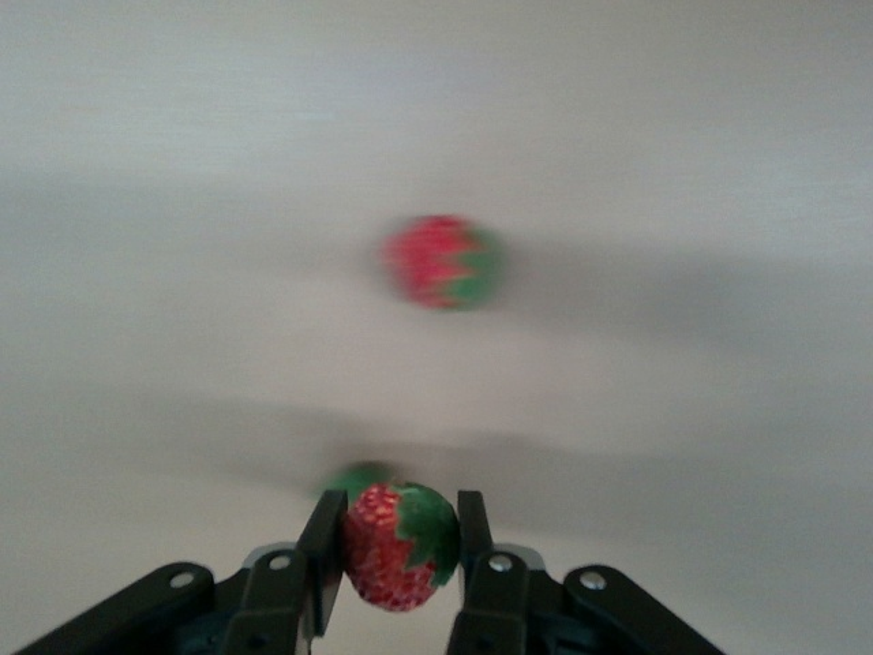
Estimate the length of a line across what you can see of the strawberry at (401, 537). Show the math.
Physical size ≈ 3.2 cm
Opposite edges: (401, 483), (401, 610)
Size in pixels = 610 − 483 = 127 px
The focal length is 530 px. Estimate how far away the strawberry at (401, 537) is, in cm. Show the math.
Distance = focal length × physical size / size in pixels = 530 × 3.2 / 127 = 13.4 cm
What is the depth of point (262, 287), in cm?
19.8
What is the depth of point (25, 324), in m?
0.206
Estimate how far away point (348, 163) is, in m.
0.185
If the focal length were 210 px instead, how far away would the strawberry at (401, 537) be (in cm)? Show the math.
Distance = focal length × physical size / size in pixels = 210 × 3.2 / 127 = 5.3 cm
